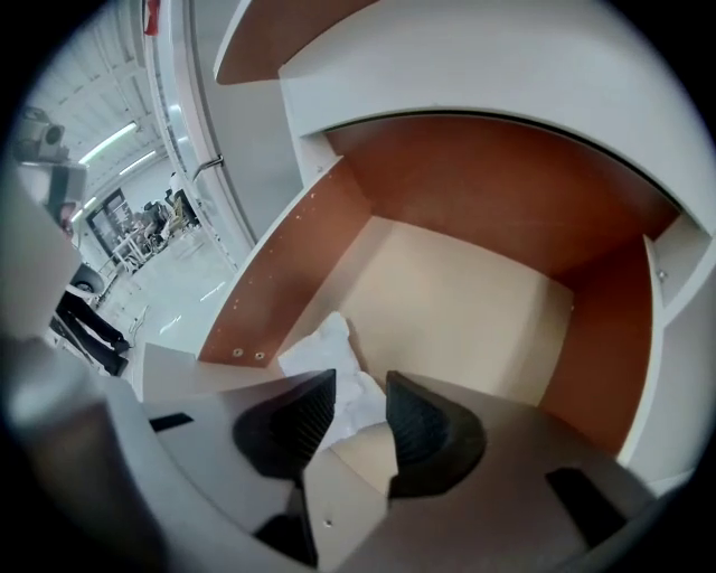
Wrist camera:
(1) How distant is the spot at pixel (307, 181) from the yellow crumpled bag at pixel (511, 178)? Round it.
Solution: no yellow crumpled bag in view
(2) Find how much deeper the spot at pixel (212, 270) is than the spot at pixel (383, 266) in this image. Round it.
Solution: 112 centimetres
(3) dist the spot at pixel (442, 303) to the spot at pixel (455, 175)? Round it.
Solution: 12 centimetres
